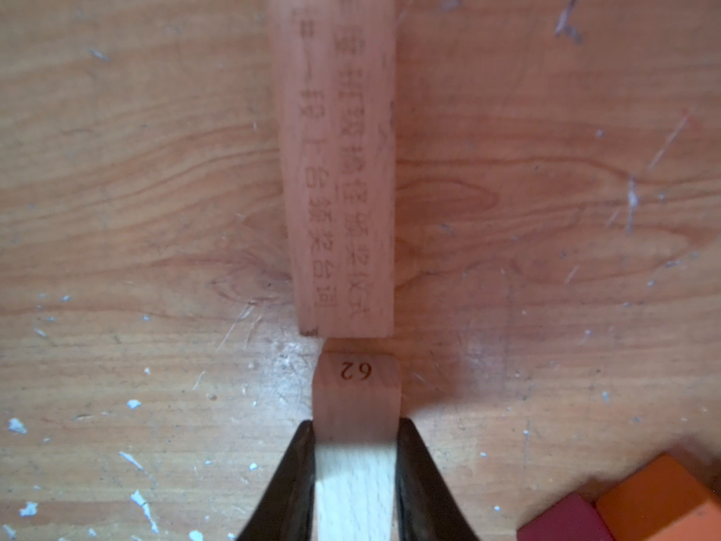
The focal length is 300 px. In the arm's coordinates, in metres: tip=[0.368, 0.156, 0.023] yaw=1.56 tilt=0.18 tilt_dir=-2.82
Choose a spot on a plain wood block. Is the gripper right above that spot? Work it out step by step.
Plain wood block: pixel (358, 398)
Where the gripper would land: (360, 437)
Offset right in the picture: about 0.000 m
Offset up in the picture: about 0.020 m
Picture right, in the arm's axes = (cos(yaw), sin(yaw)) = (cos(1.56), sin(1.56)) = (0.011, 1.000)
Picture up, in the arm's axes = (-sin(yaw), cos(yaw)) = (-1.000, 0.011)
Move = offset right * picture right + offset up * picture up = 0.000 * (0.011, 1.000) + 0.020 * (-1.000, 0.011) = (-0.020, 0.000) m
New position = tip + move = (0.368, 0.156) + (-0.020, 0.000) = (0.348, 0.156) m
Length of the move = sqrt((-0.020)^2 + 0.000^2) = 0.02000 m
Lined up (within 0.02 m)? 0.02000 >= 0.02, so no
